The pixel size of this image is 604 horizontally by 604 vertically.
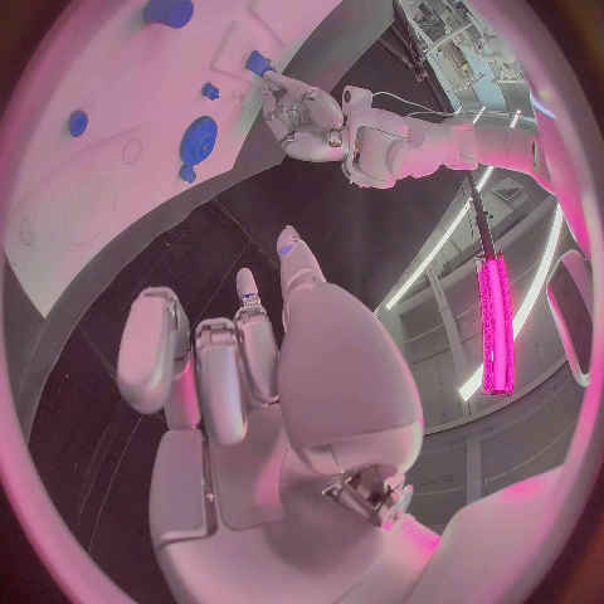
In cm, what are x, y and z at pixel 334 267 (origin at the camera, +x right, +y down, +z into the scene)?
(22.5, -16.2, 97.9)

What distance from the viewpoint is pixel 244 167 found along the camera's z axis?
403mm

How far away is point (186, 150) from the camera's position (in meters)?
0.159

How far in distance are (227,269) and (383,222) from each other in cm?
84.8

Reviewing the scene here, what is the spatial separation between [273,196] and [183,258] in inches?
18.70

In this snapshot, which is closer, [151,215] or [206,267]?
[151,215]

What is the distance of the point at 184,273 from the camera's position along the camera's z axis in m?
0.640

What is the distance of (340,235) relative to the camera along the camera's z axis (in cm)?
87.4

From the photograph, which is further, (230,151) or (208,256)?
(208,256)

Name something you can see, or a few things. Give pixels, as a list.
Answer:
- board (76, 240)

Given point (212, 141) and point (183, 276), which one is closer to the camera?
point (212, 141)

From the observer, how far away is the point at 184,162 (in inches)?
7.28

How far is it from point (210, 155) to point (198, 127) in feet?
0.293

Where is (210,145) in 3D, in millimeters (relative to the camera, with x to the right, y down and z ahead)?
(-119, -176, 185)

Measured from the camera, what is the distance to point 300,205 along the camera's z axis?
793 mm

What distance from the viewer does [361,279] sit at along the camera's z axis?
3.353 feet

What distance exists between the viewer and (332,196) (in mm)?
764

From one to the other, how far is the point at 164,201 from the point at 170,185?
0.080ft
